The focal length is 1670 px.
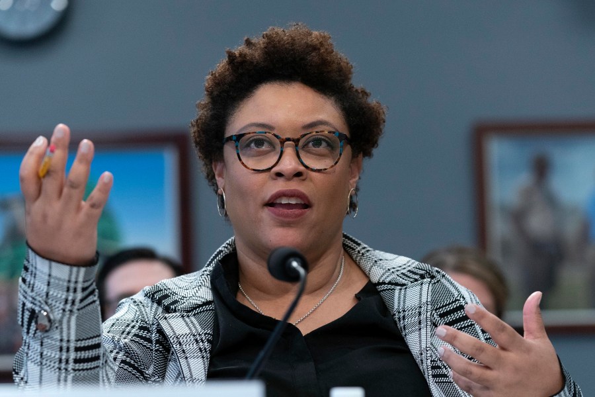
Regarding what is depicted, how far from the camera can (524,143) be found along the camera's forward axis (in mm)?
6891

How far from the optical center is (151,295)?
3.59m

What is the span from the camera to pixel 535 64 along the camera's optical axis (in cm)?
702

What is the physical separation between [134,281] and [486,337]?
7.56 ft

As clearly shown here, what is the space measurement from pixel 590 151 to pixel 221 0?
1652 mm

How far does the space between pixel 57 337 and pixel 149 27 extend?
170 inches

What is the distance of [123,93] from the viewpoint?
6.83 metres

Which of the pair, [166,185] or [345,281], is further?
[166,185]

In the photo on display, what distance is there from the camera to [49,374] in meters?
2.69

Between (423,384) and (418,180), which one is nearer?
(423,384)

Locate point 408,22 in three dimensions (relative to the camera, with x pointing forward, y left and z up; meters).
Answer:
(7.00, -0.46, 0.73)

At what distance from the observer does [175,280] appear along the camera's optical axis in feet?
12.1

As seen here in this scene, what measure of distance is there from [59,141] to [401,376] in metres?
1.09

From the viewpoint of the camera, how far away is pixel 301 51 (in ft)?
12.2

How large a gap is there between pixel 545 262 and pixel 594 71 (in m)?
0.84

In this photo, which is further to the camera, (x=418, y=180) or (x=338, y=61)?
(x=418, y=180)

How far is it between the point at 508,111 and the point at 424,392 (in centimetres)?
376

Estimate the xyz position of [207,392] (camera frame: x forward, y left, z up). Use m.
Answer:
(1.93, 0.10, -0.22)

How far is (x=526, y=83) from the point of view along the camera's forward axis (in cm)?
700

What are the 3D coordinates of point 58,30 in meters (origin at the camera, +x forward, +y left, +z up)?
(6.73, 0.96, 0.67)

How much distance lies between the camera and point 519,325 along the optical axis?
6.68 meters
